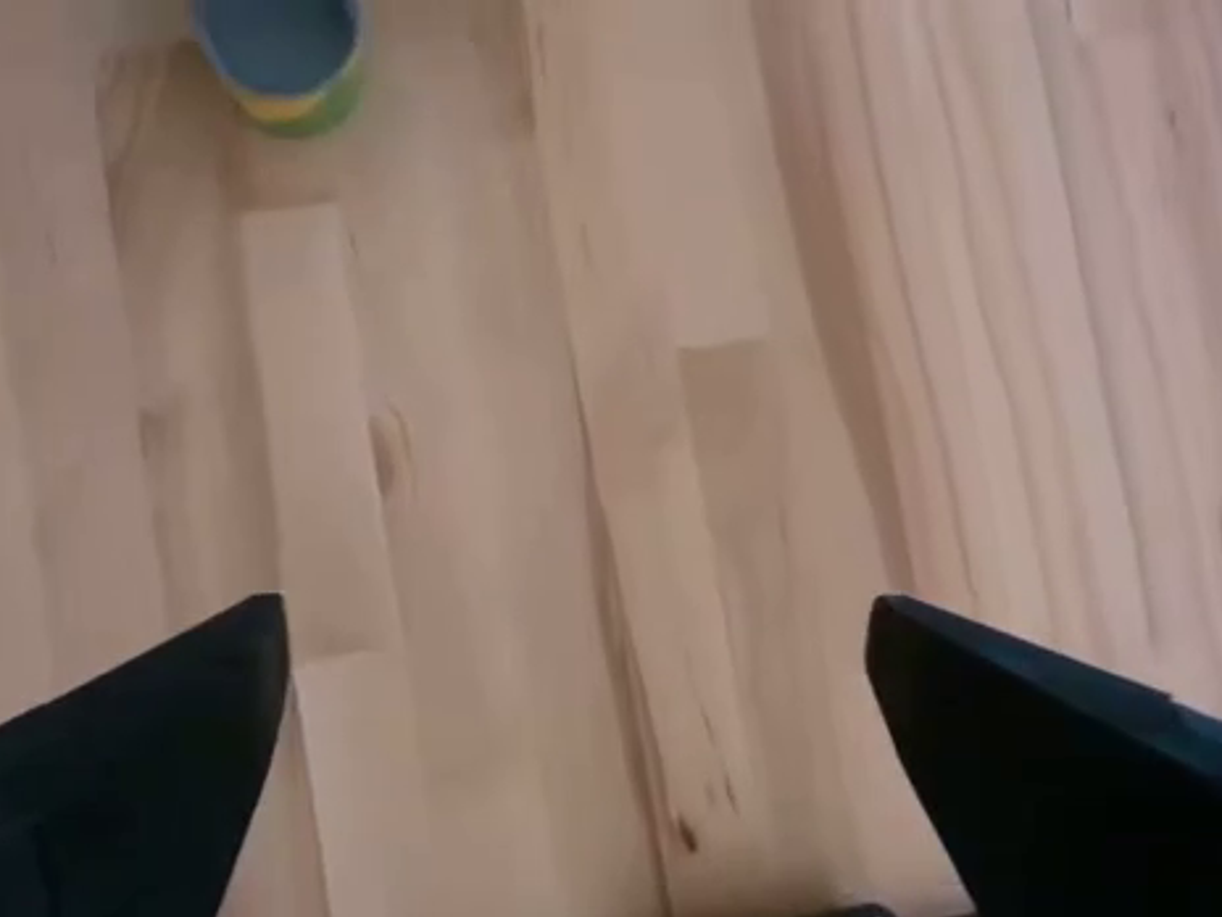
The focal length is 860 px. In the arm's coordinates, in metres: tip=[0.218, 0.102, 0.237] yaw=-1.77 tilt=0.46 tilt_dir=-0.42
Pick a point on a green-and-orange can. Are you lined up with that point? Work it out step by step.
Green-and-orange can: at (285, 43)
Spot straight below the gripper: (470, 579)
Offset right in the image ≈ -0.079 m
Offset up in the image ≈ 0.220 m
Image right, in the arm's axes = (cos(yaw), sin(yaw)) = (cos(-1.77), sin(-1.77)) = (-0.198, -0.980)
Image up, in the arm's axes = (-sin(yaw), cos(yaw)) = (0.980, -0.198)
Move = offset right × image right + offset up × image up = -0.079 × (-0.198, -0.980) + 0.220 × (0.980, -0.198) = (0.231, 0.034) m
Goal = tip + move = (0.218, 0.102) + (0.231, 0.034) = (0.449, 0.136) m
Length of the move = √(0.231² + 0.034²) = 0.233 m
Lined up (within 0.02 m)? 0.233 ≥ 0.02, so no
